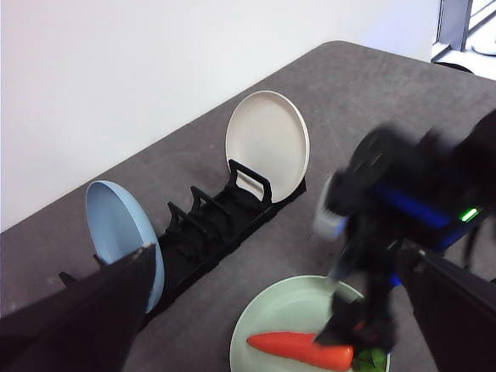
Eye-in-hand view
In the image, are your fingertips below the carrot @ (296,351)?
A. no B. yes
A
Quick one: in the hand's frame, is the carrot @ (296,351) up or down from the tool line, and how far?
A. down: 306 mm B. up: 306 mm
A
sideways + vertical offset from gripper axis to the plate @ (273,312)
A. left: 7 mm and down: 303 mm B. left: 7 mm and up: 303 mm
A
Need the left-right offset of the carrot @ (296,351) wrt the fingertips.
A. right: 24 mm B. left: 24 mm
A
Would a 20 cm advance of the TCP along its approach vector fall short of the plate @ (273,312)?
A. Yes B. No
A
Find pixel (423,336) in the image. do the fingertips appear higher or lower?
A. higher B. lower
A
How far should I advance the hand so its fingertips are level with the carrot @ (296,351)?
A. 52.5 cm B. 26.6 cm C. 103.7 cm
B
